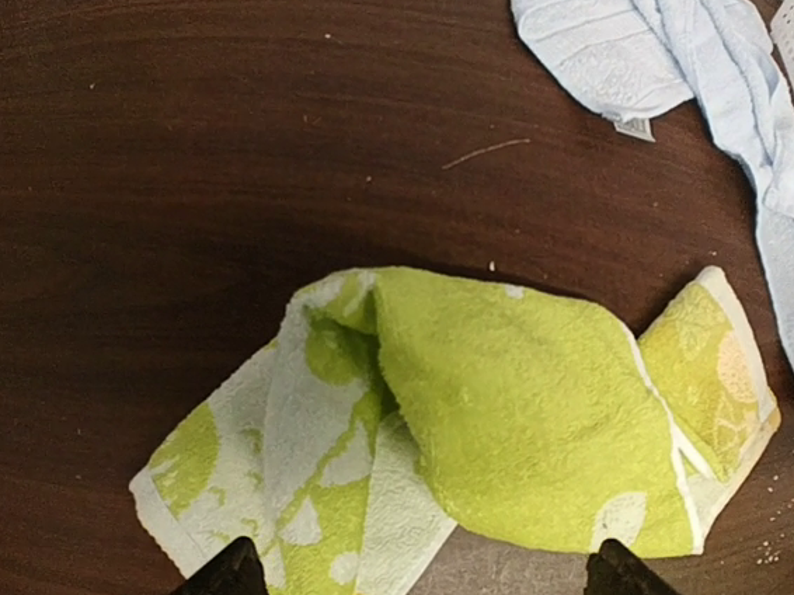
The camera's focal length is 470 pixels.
Input: Turning the camera which way, right or left, would fail to move the light-blue towel at <636, 44> toward the centre of the frame?
Output: left
Input: Suppose a grasp at the current spot misses the white tag at <644, 131>. Seen from the camera, which side of the empty grasp is the white tag at <644, 131> on, left or right?
Output: right
